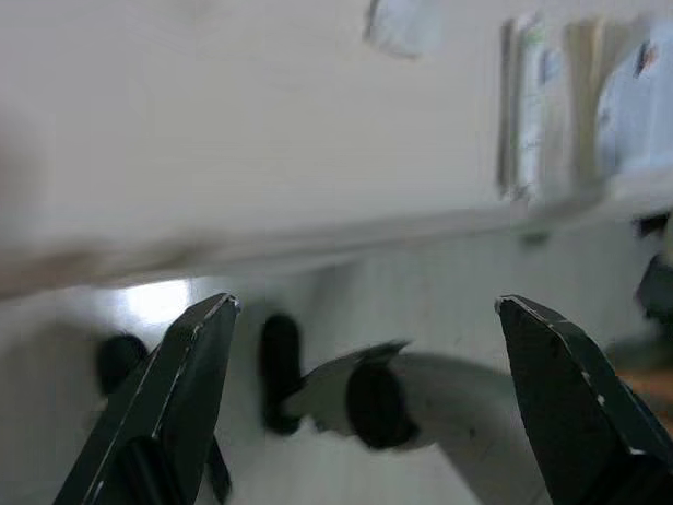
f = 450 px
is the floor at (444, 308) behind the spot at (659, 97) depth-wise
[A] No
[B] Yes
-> [B] Yes
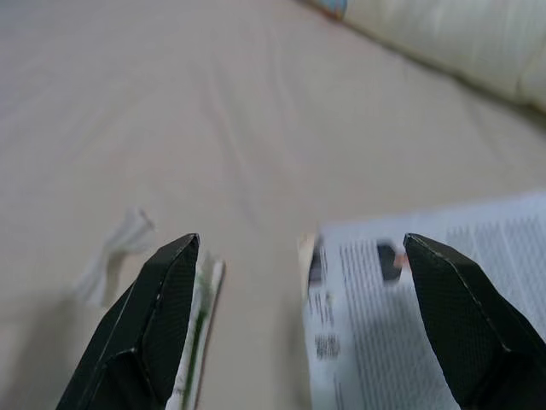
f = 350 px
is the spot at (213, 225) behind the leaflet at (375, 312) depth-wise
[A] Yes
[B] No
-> [A] Yes
